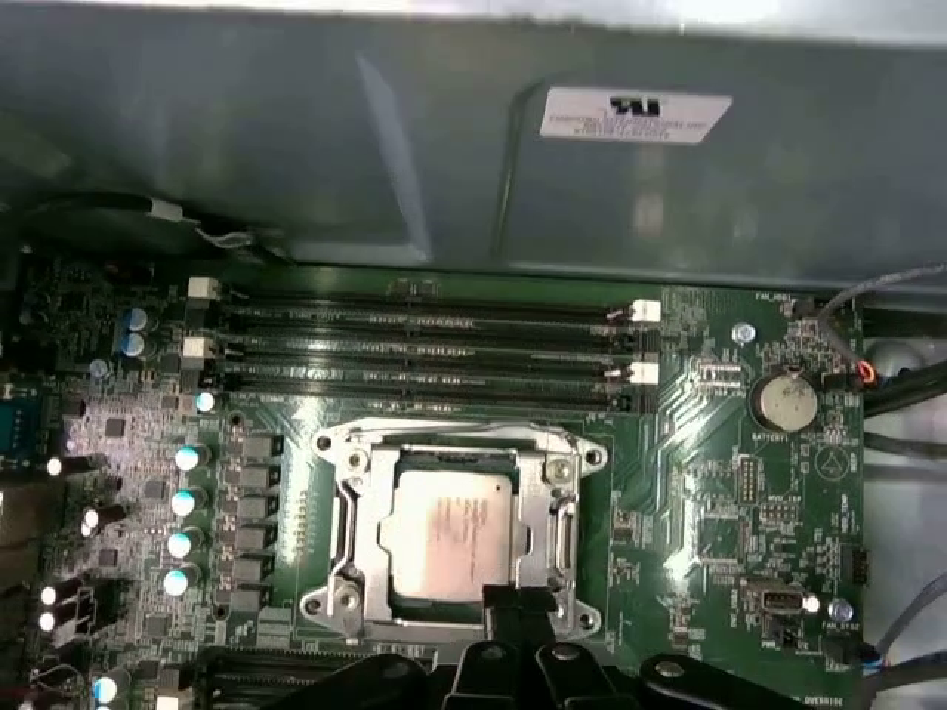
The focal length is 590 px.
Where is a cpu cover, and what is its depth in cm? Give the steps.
Pixel: (357, 496)
Opposite edges: (333, 529), (577, 538)
Apparent size = √((577 − 333)² + (538 − 529)²) = 244 px
Actual size ≈ 8.3 cm
Distance from the camera = focal length × actual size ÷ apparent size = 590 × 8.3 ÷ 244 = 20.1 cm
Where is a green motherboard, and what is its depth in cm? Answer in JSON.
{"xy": [710, 490], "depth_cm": 20.4}
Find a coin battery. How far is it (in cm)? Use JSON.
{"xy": [784, 401], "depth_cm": 20.1}
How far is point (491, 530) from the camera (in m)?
0.20
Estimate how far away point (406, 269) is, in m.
0.21
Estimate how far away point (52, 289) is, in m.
0.21
